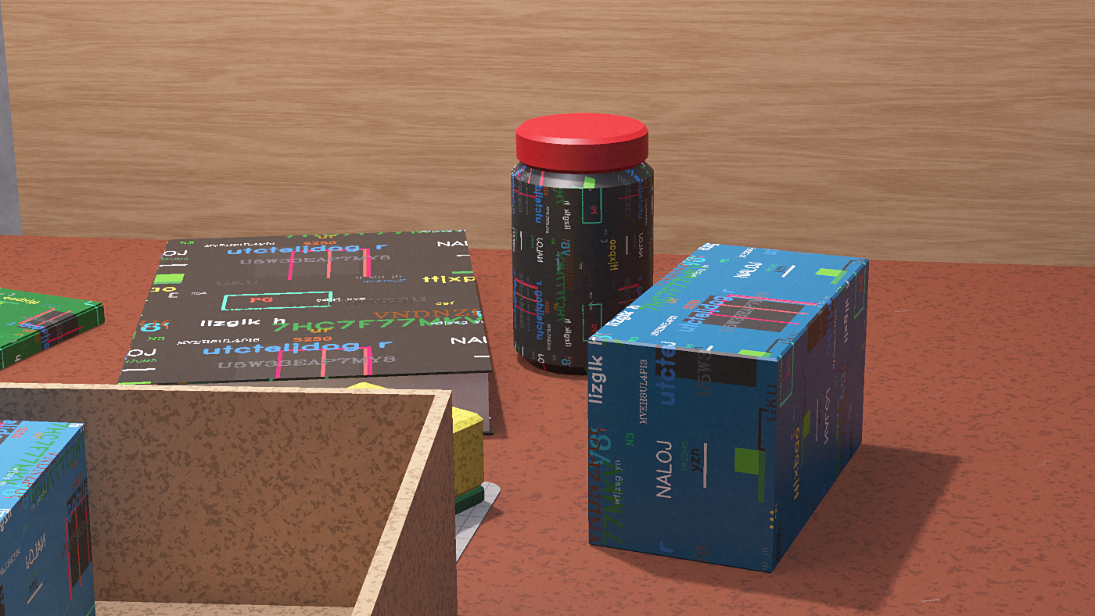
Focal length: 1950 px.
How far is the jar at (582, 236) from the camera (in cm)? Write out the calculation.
Real size: about 11.2 cm
Opposite edges: (582, 113), (582, 374)
Size in pixels = 374 - 113 = 261 px
Distance = focal length * real size / size in pixels = 1950 * 11.2 / 261 = 83.7 cm
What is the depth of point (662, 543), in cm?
65.9
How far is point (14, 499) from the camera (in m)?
0.527
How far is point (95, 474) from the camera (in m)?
0.611
